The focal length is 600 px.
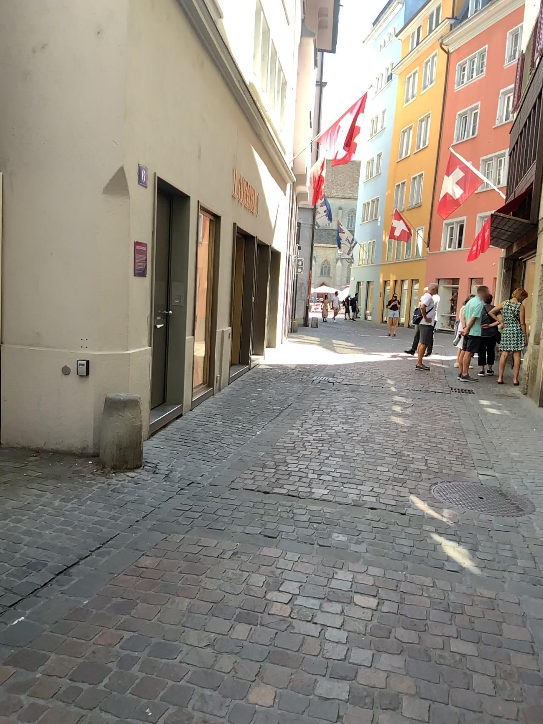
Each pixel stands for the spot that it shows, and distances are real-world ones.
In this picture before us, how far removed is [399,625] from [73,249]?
3546mm

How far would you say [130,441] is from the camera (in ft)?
14.8

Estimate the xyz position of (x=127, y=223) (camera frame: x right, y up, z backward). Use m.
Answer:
(-1.13, 1.06, -4.70)

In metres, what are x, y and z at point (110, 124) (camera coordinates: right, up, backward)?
(-1.21, 1.76, -4.51)

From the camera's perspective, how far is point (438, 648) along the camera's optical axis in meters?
2.45

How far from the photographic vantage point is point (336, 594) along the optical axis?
9.27 ft

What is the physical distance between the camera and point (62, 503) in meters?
3.74

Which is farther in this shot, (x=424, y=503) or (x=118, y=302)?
(x=118, y=302)

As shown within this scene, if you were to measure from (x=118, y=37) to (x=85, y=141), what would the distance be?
81 cm

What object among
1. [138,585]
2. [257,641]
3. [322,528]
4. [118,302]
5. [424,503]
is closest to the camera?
[257,641]

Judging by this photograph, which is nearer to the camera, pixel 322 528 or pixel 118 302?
pixel 322 528

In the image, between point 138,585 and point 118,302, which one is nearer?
point 138,585

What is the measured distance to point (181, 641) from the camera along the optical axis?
236 cm

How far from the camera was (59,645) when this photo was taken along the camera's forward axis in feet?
7.57

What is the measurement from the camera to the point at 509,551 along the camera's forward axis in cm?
347

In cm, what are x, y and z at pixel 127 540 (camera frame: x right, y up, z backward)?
(-79, -98, -330)

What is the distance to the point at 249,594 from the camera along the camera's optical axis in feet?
9.09

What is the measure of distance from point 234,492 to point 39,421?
173cm

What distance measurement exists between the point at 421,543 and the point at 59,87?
410cm

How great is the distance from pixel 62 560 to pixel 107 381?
194 cm

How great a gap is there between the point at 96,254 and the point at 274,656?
3.34 metres

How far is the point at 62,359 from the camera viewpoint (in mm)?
4734

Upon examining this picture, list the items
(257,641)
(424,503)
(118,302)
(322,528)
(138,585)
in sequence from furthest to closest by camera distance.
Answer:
(118,302) > (424,503) > (322,528) > (138,585) > (257,641)
